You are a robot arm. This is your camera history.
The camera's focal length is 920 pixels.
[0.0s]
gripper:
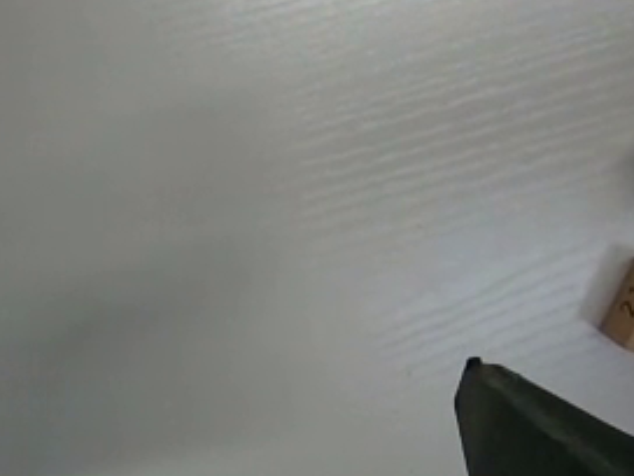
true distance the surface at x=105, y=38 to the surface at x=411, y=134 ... 8 cm.
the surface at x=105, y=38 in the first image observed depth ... 22 cm.
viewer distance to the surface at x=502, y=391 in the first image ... 13 cm.
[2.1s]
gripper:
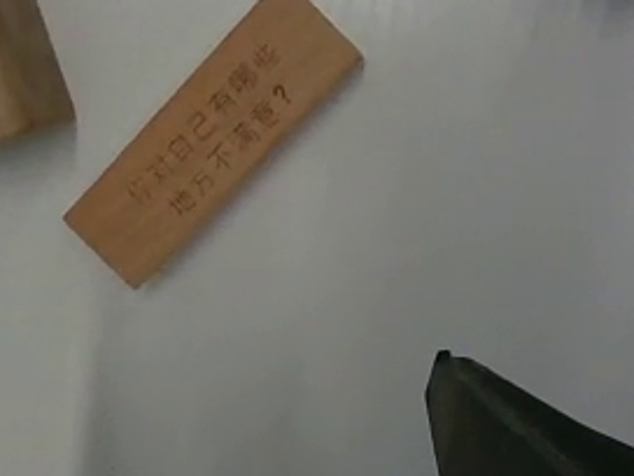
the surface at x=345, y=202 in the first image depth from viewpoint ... 25 cm.
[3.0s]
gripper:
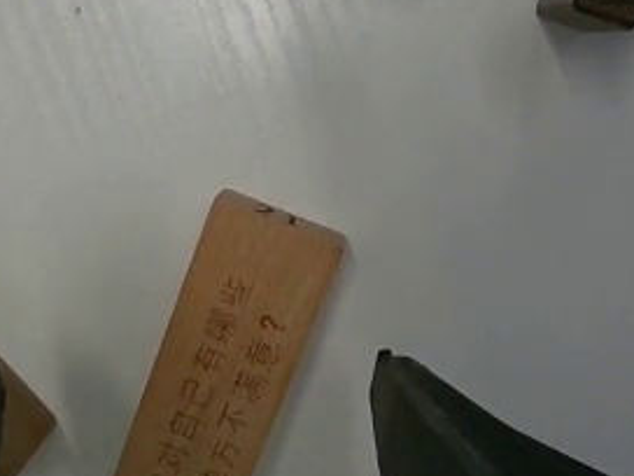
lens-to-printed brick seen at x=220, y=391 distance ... 17 cm.
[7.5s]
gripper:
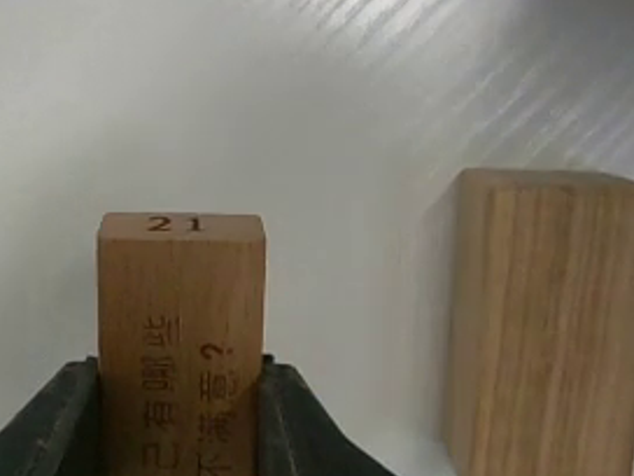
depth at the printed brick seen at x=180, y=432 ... 13 cm.
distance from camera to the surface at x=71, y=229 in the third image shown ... 17 cm.
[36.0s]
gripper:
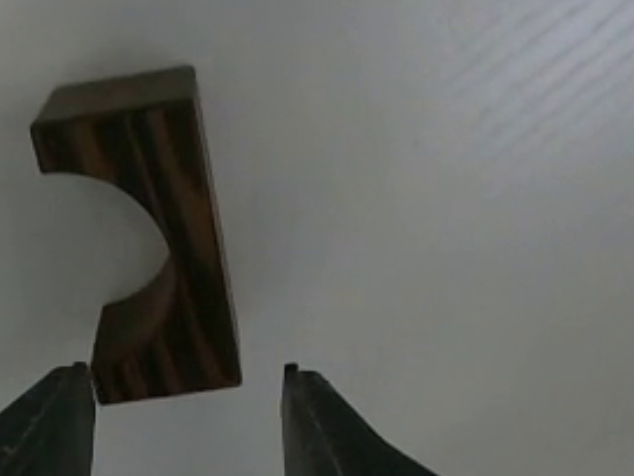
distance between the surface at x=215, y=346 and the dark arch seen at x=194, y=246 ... 2 cm.
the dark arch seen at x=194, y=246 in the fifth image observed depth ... 17 cm.
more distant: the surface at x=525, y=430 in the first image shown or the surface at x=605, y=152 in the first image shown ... The surface at x=605, y=152 in the first image shown.
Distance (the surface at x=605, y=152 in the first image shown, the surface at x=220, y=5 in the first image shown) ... 11 cm.
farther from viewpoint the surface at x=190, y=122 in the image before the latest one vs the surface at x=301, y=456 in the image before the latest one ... The surface at x=190, y=122 in the image before the latest one.
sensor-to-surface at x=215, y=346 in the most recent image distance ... 17 cm.
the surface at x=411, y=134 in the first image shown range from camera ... 25 cm.
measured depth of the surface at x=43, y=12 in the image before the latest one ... 18 cm.
